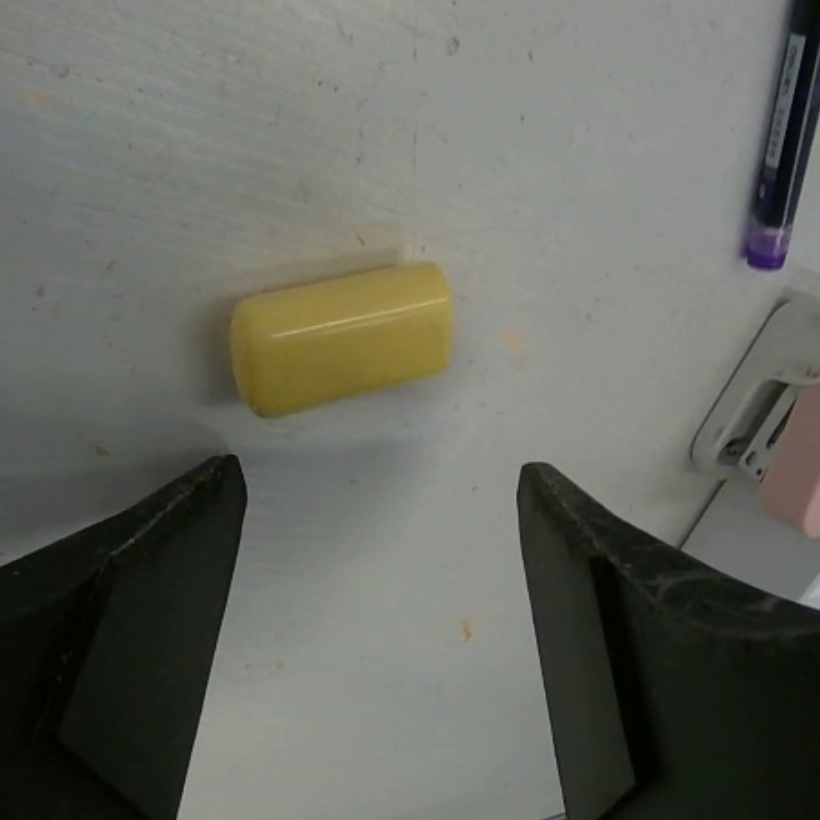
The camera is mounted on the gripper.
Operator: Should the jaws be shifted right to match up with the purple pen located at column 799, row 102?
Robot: Yes.
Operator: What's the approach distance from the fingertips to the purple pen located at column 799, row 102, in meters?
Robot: 0.07 m.
